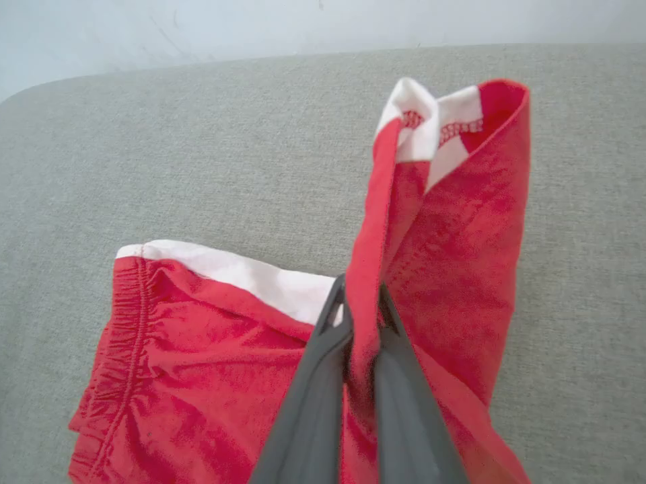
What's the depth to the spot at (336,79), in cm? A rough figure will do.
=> Seen from the camera, the spot at (336,79) lies at a depth of 30 cm.
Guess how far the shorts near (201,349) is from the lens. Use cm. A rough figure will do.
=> The range from the camera to the shorts near (201,349) is 19 cm.
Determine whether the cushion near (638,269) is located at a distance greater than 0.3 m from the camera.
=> nope
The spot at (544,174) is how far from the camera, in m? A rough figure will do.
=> The distance from the camera to the spot at (544,174) is 0.20 m.
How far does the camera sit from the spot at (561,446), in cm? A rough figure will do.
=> The camera is separated from the spot at (561,446) by 14 cm.
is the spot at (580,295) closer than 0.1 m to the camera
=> nope
